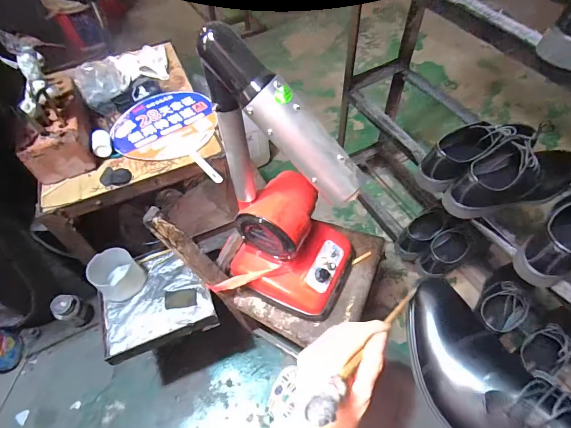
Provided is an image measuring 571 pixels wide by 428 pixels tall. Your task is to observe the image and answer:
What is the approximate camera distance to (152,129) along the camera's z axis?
2.385 feet

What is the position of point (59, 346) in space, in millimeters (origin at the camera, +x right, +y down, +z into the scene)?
(-605, 355, 927)

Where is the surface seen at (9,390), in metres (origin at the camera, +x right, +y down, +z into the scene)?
(-0.692, 0.442, 0.865)

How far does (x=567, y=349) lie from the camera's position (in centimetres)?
68.9

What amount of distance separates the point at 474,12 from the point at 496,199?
400 mm

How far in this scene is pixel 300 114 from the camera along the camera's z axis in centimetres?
39.1

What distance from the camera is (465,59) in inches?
61.14

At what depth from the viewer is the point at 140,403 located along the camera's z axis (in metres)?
0.85

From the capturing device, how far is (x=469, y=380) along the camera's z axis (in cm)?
35.6

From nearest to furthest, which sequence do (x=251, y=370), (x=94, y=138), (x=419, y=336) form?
(x=419, y=336), (x=94, y=138), (x=251, y=370)

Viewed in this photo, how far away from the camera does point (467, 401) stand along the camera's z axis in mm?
351

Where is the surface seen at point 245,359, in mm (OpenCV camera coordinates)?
(-105, 388, 917)

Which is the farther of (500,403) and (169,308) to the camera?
(169,308)

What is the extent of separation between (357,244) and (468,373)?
0.41 meters

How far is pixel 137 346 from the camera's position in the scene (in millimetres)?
689

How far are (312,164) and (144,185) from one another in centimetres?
39.2

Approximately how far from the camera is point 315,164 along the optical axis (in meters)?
0.42

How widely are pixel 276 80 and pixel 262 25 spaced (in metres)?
1.58

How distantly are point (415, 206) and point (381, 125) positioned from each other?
0.41 meters

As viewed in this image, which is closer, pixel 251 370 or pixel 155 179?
pixel 155 179

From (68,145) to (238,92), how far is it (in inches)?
16.37

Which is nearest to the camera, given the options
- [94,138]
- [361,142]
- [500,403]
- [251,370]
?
[500,403]

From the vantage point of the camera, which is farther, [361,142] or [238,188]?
[361,142]
